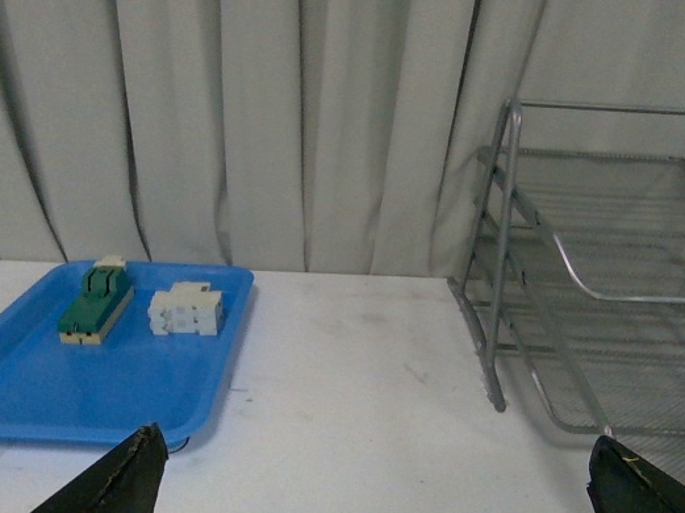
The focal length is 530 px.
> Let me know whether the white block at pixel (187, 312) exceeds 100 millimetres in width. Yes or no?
No.
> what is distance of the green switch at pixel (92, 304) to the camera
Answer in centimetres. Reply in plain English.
The camera is separated from the green switch at pixel (92, 304) by 60.4 centimetres.
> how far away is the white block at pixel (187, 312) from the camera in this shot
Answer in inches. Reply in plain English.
The z-distance from the camera to the white block at pixel (187, 312) is 23.4 inches.
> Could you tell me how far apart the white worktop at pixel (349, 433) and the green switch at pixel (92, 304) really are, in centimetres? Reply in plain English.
The green switch at pixel (92, 304) lies at a distance from the white worktop at pixel (349, 433) of about 33.8 centimetres.
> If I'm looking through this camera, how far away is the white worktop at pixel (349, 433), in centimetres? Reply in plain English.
The white worktop at pixel (349, 433) sits 47.8 centimetres from the camera.
